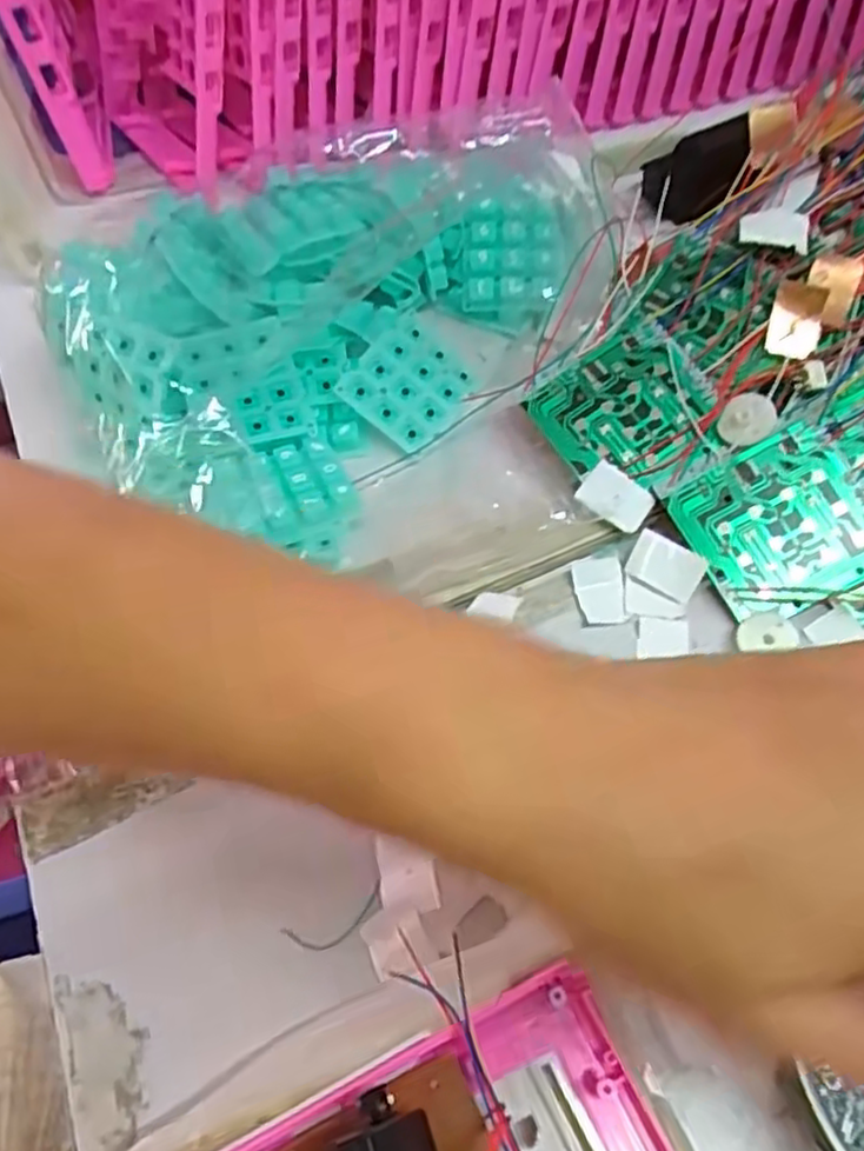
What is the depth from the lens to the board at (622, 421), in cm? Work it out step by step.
Edges: (569, 468), (698, 369)
Actual span parallel to the image plane ≈ 7.0 cm
Apparent span = √((698 - 569)² + (468 - 369)²) = 163 px
Focal length ≈ 820 px
Distance = focal length · actual span / apparent span = 820 · 7.0 / 163 = 35.2 cm
